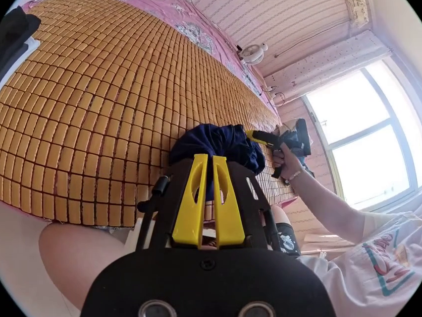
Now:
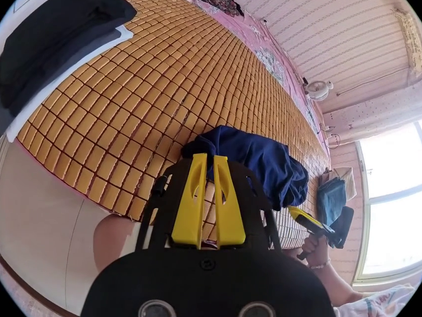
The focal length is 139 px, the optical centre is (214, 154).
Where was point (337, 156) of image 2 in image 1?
[285, 113]
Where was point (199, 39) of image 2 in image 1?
[109, 26]
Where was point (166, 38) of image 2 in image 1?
[76, 36]
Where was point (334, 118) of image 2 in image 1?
[276, 79]
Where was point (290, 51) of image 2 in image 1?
[220, 23]
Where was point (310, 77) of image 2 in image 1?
[244, 44]
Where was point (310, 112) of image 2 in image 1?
[248, 76]
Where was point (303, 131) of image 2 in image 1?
[242, 94]
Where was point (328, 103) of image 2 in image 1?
[268, 66]
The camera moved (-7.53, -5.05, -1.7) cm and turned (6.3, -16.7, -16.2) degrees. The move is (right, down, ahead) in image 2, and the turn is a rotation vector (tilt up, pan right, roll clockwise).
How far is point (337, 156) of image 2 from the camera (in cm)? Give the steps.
Match in image 1: (285, 113)
Lens distortion: too large to triangulate
Depth by eye ≈ 152.5 cm
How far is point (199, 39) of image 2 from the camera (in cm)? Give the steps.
Match in image 1: (109, 26)
Lens distortion: too large to triangulate
Depth by eye ≈ 37.9 cm
